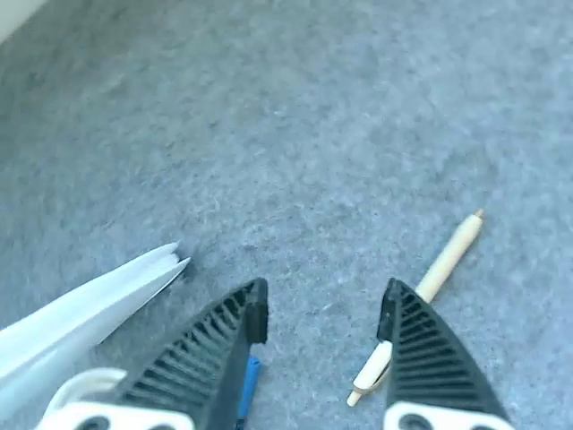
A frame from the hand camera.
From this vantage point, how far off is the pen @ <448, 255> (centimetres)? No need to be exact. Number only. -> 23
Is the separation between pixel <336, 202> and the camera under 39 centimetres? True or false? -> true
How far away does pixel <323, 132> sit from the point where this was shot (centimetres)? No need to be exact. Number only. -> 28
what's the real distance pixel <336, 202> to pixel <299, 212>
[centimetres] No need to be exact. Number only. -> 3
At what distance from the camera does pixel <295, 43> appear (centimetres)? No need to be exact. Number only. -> 29
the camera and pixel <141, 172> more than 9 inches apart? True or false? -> true
